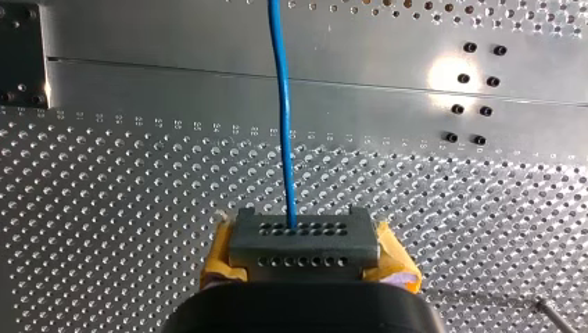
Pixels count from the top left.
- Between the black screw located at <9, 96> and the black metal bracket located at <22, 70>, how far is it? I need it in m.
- 0.030m
